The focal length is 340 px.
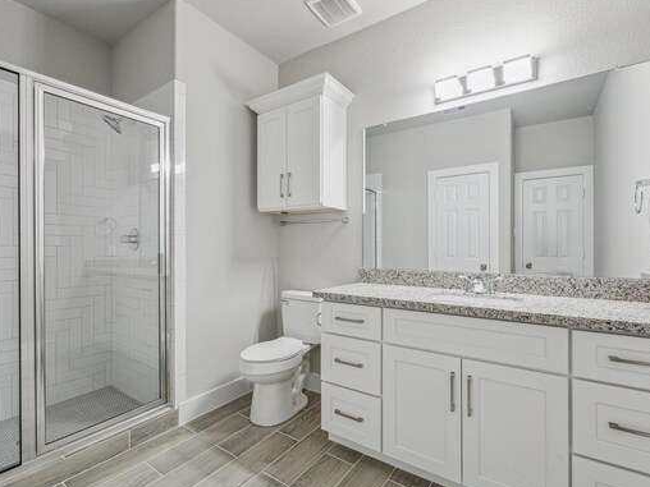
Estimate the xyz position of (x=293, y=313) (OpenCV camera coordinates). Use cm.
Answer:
(-23, 52, 246)

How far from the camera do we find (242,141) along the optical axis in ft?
8.46

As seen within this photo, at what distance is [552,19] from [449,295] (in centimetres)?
153

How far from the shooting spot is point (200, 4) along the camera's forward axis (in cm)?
218

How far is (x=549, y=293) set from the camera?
1745 mm

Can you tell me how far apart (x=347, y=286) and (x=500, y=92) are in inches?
55.5

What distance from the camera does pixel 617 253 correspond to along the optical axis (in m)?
1.62

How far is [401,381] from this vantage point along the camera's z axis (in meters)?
1.58

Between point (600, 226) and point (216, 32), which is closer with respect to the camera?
point (600, 226)

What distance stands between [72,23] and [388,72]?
2272 mm

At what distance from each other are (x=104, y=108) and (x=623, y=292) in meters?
2.85

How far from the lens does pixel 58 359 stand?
1969mm

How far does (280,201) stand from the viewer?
2412 mm

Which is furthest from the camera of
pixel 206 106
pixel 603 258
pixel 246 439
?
pixel 206 106

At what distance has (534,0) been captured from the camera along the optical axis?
1.79 meters

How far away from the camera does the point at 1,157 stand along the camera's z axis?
6.41 ft

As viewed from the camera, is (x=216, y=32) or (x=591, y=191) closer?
(x=591, y=191)

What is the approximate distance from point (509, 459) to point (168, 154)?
238 cm

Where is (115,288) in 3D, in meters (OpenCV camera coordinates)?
(-1.37, 0.29, 2.18)

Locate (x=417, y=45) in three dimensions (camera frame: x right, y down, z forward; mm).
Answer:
(590, -1265, 2156)

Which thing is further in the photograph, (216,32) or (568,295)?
(216,32)

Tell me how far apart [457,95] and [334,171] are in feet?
2.87

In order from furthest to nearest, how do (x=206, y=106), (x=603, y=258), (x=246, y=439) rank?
(x=206, y=106)
(x=246, y=439)
(x=603, y=258)
